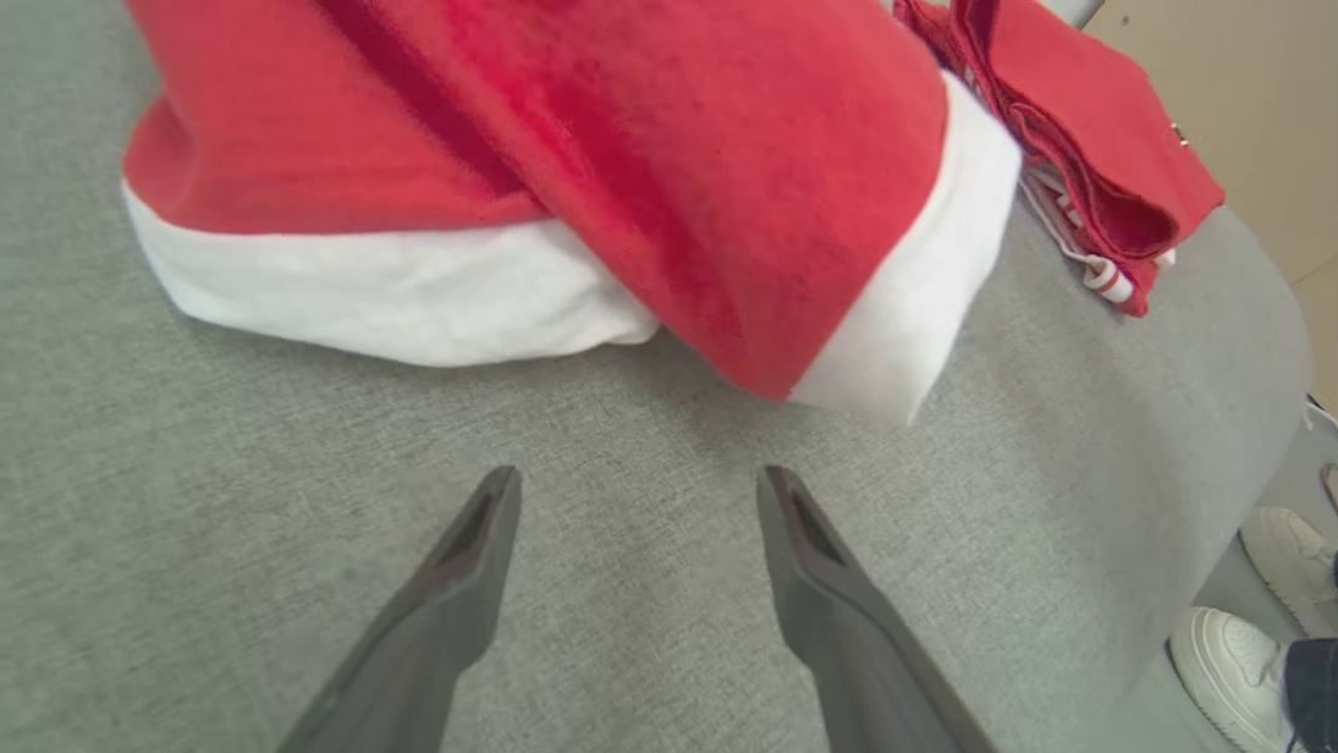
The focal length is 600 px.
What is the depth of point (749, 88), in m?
0.097
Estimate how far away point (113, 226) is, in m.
0.129
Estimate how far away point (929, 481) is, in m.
0.174
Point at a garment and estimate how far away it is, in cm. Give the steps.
Position in the image: (583, 160)
Edge pixels: (125, 191), (1010, 211)
Apparent size = √((1010 - 125)² + (211 - 191)²) = 885 px
True size ≈ 16.4 cm
Distance from the camera = focal length × true size / apparent size = 600 × 16.4 / 885 = 11.1 cm
